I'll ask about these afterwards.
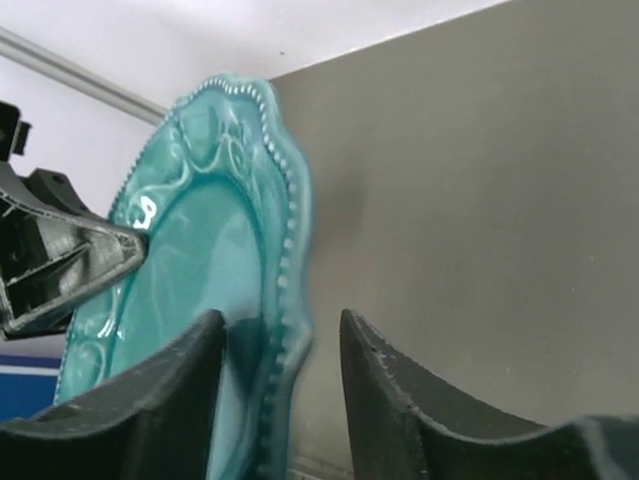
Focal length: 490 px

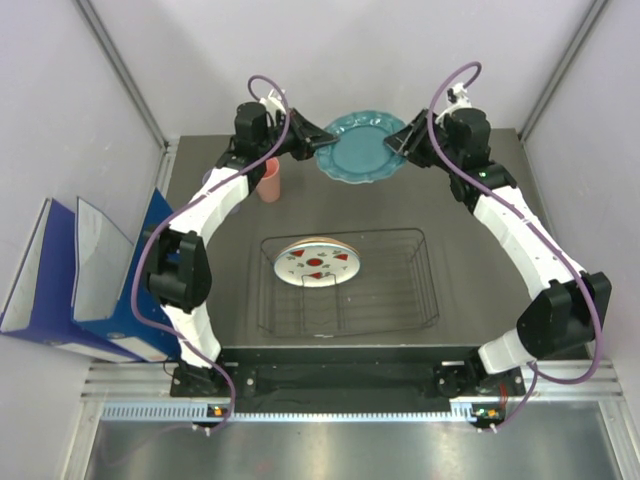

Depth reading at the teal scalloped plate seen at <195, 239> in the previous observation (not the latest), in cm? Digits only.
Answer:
20.2
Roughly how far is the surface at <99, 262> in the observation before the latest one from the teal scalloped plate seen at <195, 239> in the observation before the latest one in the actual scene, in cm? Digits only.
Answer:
6.6
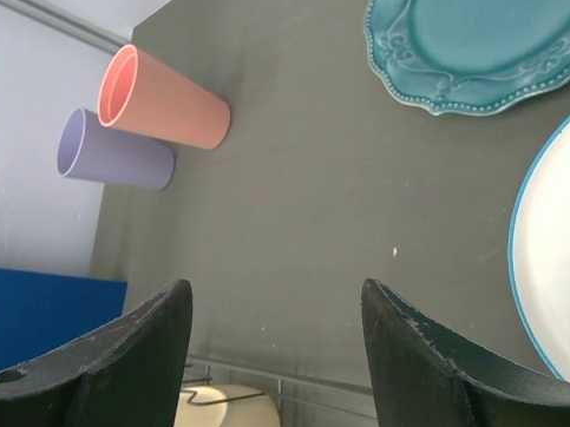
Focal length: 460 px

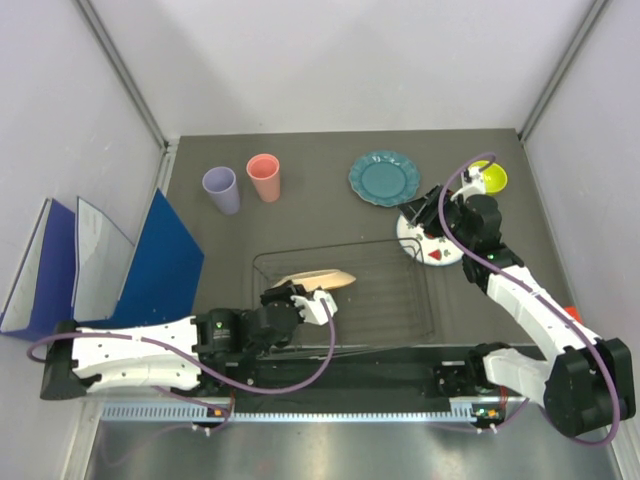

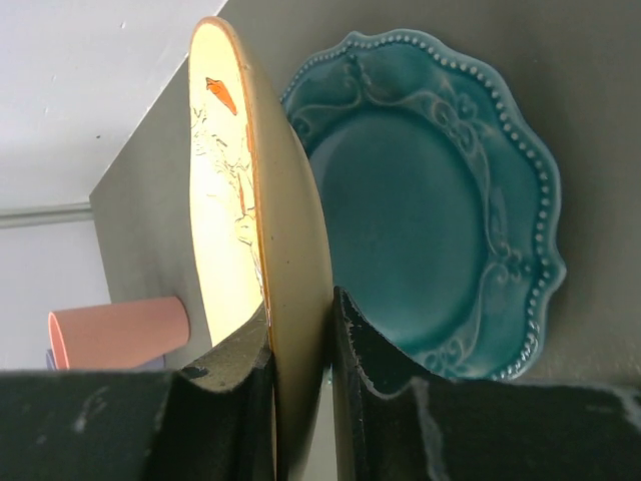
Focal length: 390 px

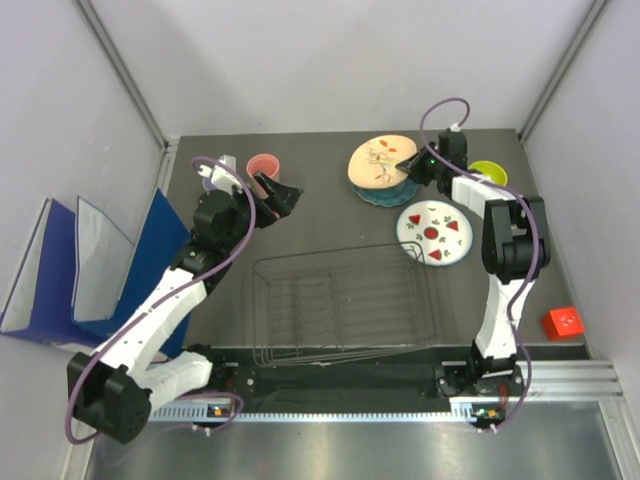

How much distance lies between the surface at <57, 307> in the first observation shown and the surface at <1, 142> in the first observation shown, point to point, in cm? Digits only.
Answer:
13.3
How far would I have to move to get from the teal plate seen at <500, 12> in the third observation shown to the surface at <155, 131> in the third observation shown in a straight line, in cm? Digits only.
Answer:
34.4
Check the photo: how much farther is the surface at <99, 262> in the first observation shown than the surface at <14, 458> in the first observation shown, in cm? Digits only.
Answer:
19.5
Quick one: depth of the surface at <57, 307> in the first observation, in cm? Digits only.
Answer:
23.3
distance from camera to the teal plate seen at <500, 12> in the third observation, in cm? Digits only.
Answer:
31.9
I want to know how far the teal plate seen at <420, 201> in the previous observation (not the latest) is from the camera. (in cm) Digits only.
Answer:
19.7
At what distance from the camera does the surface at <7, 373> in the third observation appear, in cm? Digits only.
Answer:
7.6
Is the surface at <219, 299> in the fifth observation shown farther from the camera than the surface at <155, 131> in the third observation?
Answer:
No
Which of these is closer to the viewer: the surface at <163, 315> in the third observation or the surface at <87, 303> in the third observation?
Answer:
surface at <163, 315> in the third observation
